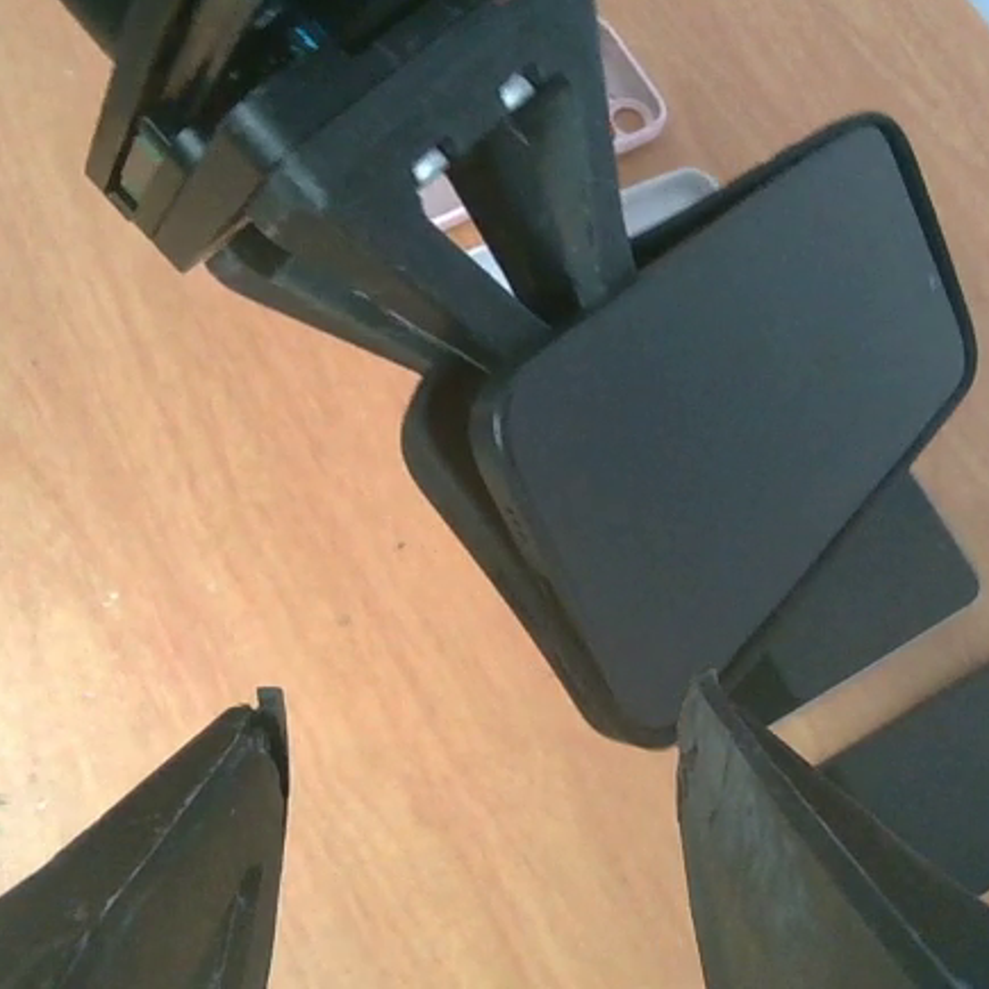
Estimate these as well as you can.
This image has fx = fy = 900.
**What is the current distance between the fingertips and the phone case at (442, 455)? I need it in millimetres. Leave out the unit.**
66

